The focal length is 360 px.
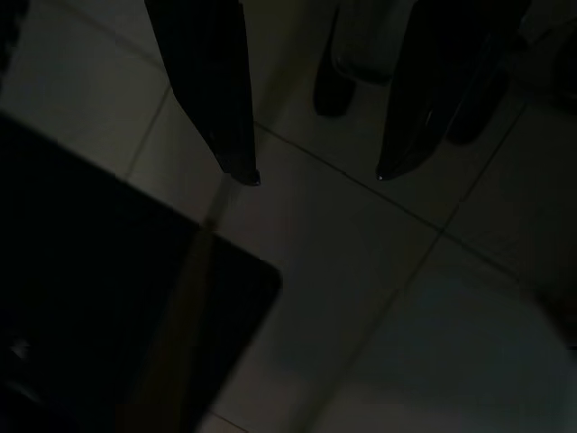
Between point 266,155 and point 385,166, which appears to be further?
point 266,155

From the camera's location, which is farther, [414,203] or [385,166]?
[414,203]

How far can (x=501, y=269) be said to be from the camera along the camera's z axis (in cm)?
70.0

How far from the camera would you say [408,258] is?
0.711 meters

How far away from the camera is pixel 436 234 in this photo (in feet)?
2.287

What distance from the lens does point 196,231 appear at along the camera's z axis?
0.690 meters

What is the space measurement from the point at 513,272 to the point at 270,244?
18.98 inches

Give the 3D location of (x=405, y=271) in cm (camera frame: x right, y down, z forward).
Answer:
(23.3, 10.0, 71.7)

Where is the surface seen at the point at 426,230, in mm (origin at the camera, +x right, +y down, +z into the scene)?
(269, 16, 698)

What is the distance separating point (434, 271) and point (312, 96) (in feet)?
1.363

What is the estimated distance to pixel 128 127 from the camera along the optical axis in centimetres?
71.8

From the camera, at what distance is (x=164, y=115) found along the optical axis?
0.706 m

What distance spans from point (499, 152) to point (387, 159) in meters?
0.672

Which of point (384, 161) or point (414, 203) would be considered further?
point (414, 203)

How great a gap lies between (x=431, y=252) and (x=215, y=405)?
598 millimetres

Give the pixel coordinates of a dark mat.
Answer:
(107, 297)

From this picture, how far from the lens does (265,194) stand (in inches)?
28.04

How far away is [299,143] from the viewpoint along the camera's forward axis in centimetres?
68.7
